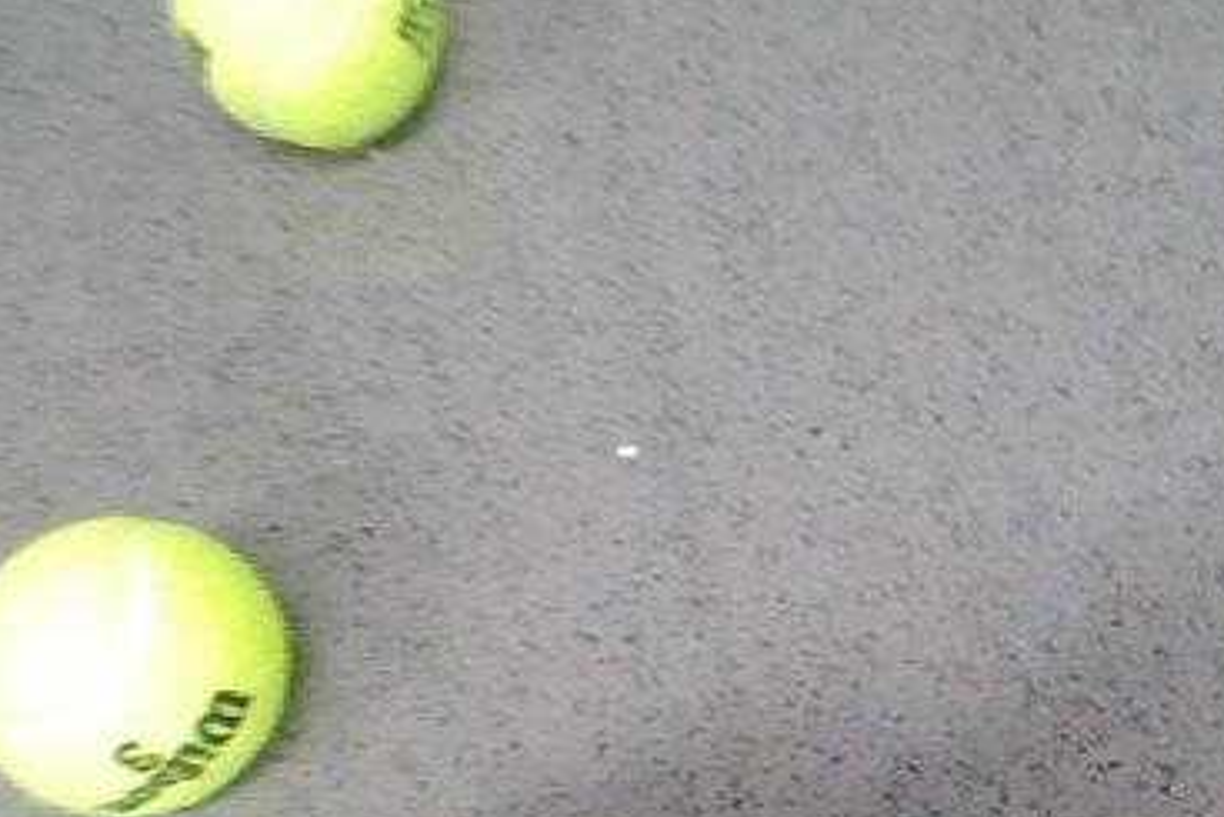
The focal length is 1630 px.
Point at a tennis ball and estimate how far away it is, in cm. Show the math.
Pixel: (125, 651)
Edges: (123, 518), (123, 815)
Size in pixels = 815 - 518 = 297 px
True size ≈ 6.5 cm
Depth = focal length * true size / size in pixels = 1630 * 6.5 / 297 = 35.7 cm
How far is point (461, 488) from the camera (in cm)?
42.3
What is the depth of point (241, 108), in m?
0.433
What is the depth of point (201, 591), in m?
0.355
